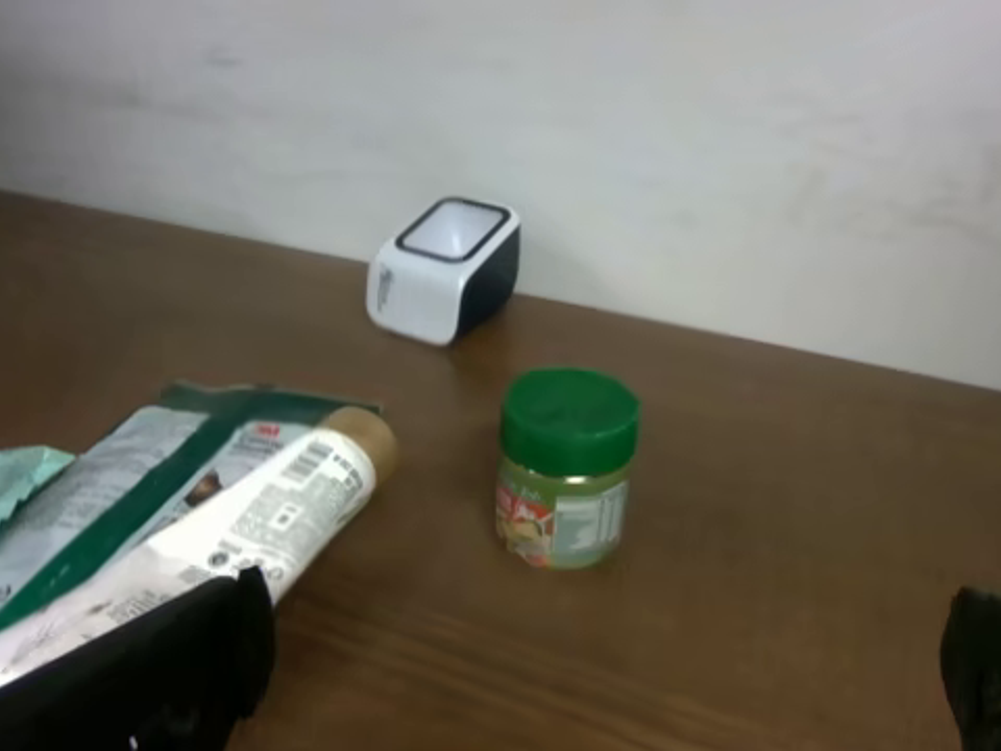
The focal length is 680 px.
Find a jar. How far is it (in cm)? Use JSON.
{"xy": [568, 468], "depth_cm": 30.7}
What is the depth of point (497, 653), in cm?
29.4
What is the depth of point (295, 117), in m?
0.653
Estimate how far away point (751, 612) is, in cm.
33.0
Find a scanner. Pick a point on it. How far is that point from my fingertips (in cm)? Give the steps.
Where the fingertips would meet: pixel (589, 621), depth ≈ 9.5 cm
Scanner: pixel (443, 268), depth ≈ 53.0 cm
Ahead = object depth − fingertip depth = 53.0 − 9.5 = 43.5 cm
Right of the fingertips ≈ -11.5 cm
Down from the fingertips ≈ -11.7 cm
Total distance = √(ahead² + right² + down²) = √(43.5² + (-11.5)² + (-11.7)²) = 46.5 cm
